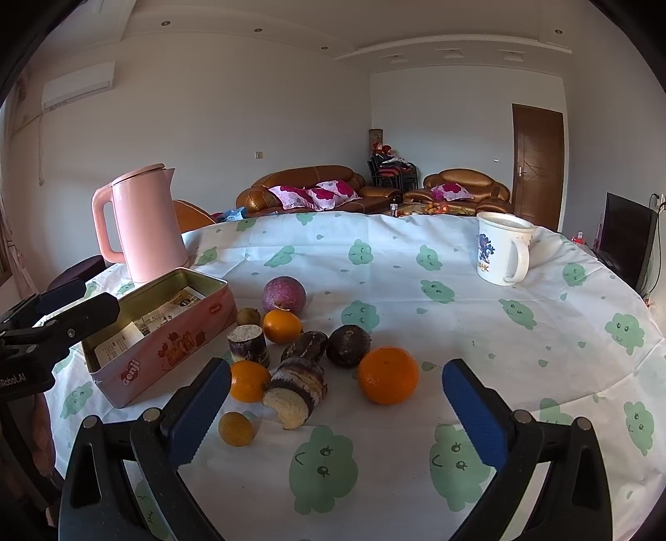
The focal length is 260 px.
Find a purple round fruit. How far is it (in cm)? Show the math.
Position in the image: (283, 294)
Edge pixels: (263, 293), (306, 296)
Size in the image = √((306 − 263)² + (296 − 293)²) = 43 px
Actual size ≈ 4.9 cm
Depth = focal length × actual size / size in the image = 260 × 4.9 / 43 = 29.6 cm
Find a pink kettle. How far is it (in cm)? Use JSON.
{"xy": [149, 232], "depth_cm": 37.7}
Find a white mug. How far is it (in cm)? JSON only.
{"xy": [505, 235], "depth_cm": 29.9}
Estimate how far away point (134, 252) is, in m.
0.378
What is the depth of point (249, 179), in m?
2.693
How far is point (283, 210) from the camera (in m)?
2.329
